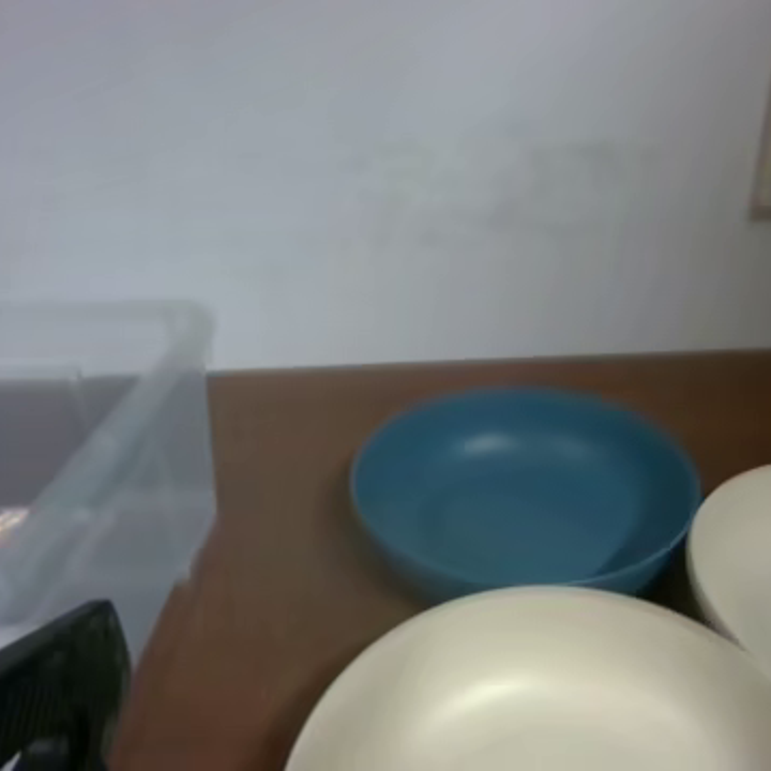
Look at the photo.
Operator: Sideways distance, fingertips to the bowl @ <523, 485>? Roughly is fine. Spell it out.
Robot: right four centimetres
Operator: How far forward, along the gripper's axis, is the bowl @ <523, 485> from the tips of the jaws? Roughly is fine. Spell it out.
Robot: thirty-three centimetres
